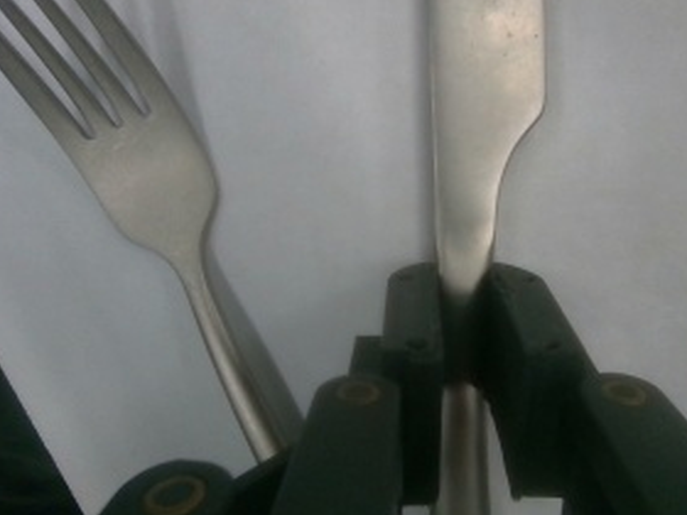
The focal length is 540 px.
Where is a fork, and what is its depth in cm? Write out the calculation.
Location: (131, 143)
Edges: (106, 210), (199, 146)
Apparent span = √((199 - 106)² + (210 - 146)²) = 113 px
Actual span ≈ 2.3 cm
Distance = focal length × actual span / apparent span = 540 × 2.3 / 113 = 11.0 cm
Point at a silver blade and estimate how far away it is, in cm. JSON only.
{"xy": [484, 8], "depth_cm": 8.2}
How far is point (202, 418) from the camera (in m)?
0.117
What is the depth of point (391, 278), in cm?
10.7
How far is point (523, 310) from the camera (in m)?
0.079
